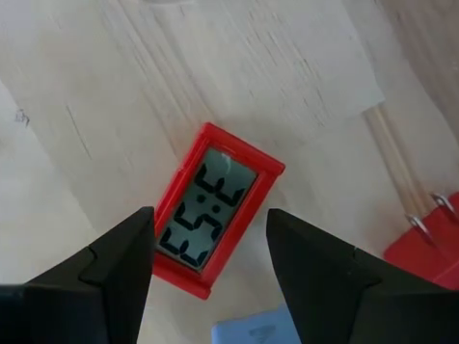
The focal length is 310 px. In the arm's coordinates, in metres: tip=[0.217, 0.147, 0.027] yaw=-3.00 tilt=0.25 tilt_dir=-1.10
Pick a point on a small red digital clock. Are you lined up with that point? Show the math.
Small red digital clock: at (216, 209)
Going straight down, the gripper lands at: (215, 213)
Gap right in the image ≈ 0.000 m
Gap up in the image ≈ 0.002 m
Image right, in the arm's axes = (cos(yaw), sin(yaw)) = (cos(-3.00), sin(-3.00)) = (-0.990, -0.141)
Image up, in the arm's axes = (-sin(yaw), cos(yaw)) = (0.141, -0.990)
Move = gap right * image right + gap up * image up = 0.000 * (-0.990, -0.141) + 0.002 * (0.141, -0.990) = (0.000, -0.002) m
New position = tip + move = (0.217, 0.147) + (0.000, -0.002) = (0.217, 0.145) m
Length of the move = sqrt(0.000^2 + (-0.002)^2) = 0.002 m
Lined up (within 0.02 m)? 0.002 < 0.02, so yes
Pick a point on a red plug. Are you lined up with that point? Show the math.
Red plug: at (446, 249)
Going straight down, the gripper lands at: (215, 213)
Gap right in the image ≈ 0.091 m
Gap up in the image ≈ -0.013 m
Image right, in the arm's axes = (cos(yaw), sin(yaw)) = (cos(-3.00), sin(-3.00)) = (-0.990, -0.141)
Image up, in the arm's axes = (-sin(yaw), cos(yaw)) = (0.141, -0.990)
Move = gap right * image right + gap up * image up = 0.091 * (-0.990, -0.141) + (-0.013) * (0.141, -0.990) = (-0.092, 0.000) m
New position = tip + move = (0.217, 0.147) + (-0.092, 0.000) = (0.125, 0.147) m
Length of the move = sqrt((-0.092)^2 + 0.000^2) = 0.092 m
Lined up (within 0.02 m)? 0.092 >= 0.02, so no
